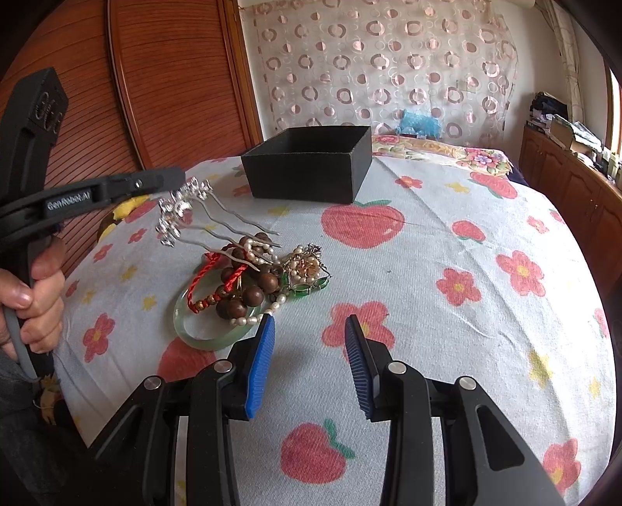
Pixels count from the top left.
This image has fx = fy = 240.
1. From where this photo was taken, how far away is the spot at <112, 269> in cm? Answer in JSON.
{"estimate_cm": 22.8}
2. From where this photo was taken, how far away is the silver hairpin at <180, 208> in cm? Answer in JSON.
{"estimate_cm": 16.0}
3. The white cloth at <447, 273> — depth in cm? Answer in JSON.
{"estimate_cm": 16.0}
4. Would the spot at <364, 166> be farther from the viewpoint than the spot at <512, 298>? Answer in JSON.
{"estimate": true}
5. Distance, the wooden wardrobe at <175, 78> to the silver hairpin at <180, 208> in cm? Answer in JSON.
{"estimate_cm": 106.6}
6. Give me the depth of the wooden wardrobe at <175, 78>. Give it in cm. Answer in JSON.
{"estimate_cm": 69.6}
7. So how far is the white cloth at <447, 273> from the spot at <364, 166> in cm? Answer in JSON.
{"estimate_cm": 17.0}
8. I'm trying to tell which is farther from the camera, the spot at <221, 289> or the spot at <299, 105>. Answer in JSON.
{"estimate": "spot at <299, 105>"}
